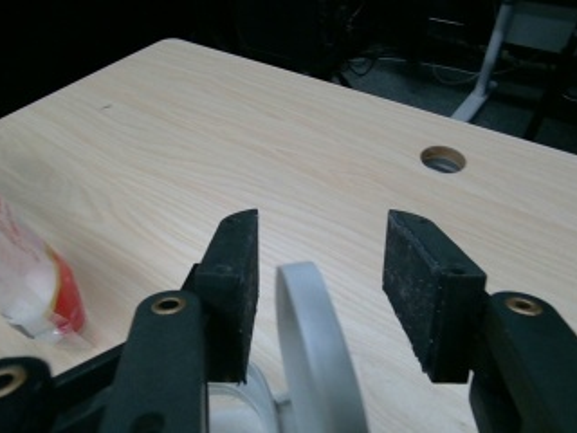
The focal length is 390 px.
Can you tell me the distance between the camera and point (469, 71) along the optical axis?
5.650 feet

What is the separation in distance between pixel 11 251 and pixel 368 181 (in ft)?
1.046

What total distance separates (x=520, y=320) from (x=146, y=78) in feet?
2.107

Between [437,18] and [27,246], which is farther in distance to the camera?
[437,18]

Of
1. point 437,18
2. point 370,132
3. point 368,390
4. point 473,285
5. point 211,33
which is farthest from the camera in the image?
point 437,18

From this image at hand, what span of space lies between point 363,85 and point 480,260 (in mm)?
1551

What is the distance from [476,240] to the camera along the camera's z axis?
0.357 meters

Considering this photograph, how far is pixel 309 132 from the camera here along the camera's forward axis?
0.485 metres

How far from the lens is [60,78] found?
46.08 inches

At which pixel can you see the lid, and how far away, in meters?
(314,343), 0.111 meters

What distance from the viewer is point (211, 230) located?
0.383 m

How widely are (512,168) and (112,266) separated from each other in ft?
1.381

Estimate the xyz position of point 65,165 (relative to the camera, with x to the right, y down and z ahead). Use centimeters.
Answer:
(-26.7, -6.2, 46.9)

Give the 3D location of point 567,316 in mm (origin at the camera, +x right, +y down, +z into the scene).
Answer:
(217, 78, 303)

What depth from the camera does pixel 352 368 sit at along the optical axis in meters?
0.109

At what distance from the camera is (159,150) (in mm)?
477

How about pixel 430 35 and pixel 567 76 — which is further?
pixel 430 35

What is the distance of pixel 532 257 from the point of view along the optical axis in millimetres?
342
